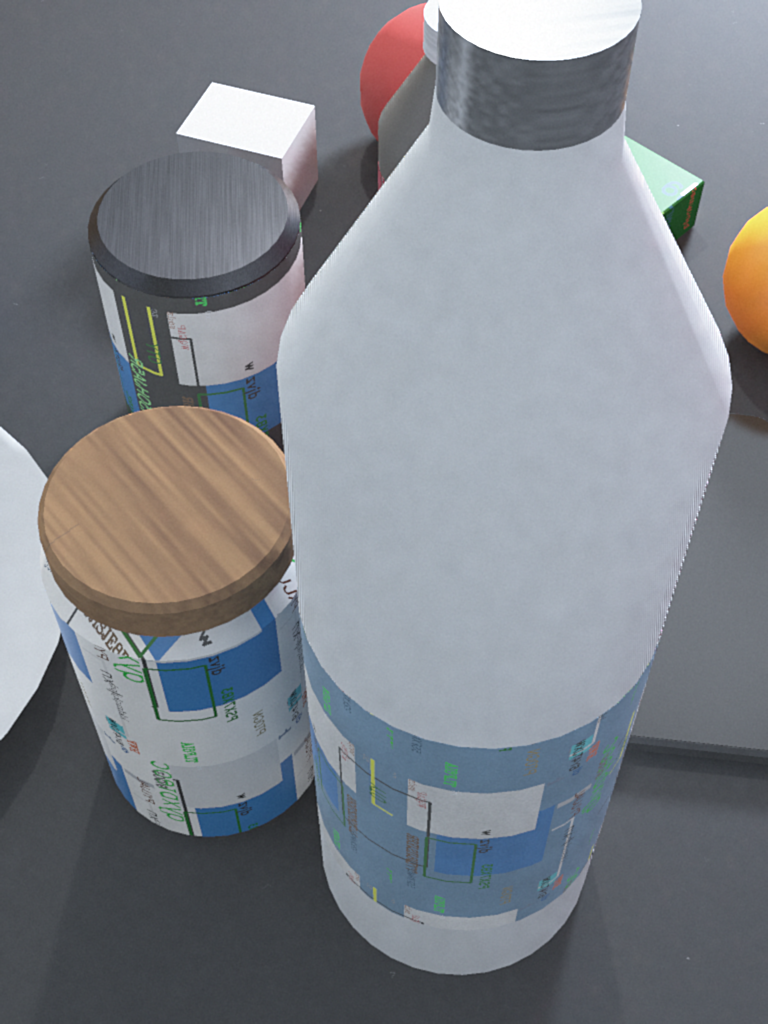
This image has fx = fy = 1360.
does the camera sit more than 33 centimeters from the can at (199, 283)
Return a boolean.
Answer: True
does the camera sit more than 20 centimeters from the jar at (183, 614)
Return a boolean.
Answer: True
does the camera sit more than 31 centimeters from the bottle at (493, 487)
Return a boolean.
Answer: False
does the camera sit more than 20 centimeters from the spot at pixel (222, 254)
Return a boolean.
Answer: True
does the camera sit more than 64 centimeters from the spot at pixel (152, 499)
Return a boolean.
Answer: False
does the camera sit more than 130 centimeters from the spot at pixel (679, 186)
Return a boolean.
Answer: False
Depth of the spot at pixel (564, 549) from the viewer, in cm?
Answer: 24.1 centimeters.
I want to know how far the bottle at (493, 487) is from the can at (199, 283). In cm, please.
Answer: That's roughly 24.5 centimeters.
